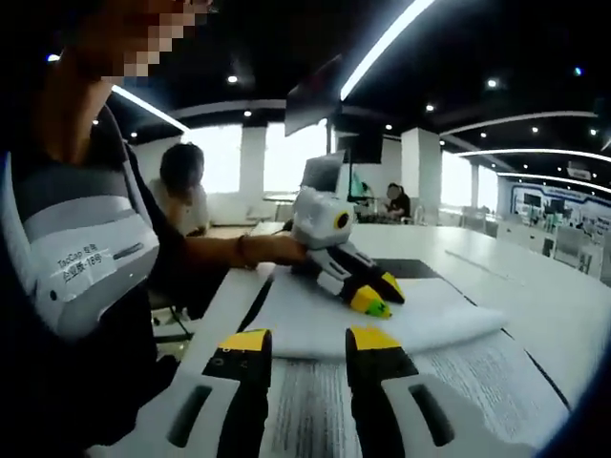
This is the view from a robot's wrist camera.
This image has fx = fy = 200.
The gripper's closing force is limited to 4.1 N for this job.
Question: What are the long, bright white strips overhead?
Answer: They are ceiling lights.

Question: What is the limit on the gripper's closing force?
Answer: 4.1 N

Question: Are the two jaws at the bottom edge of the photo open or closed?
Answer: Open, with a gap between them

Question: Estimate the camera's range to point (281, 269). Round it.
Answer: 36 centimetres.

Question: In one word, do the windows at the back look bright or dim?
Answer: Bright

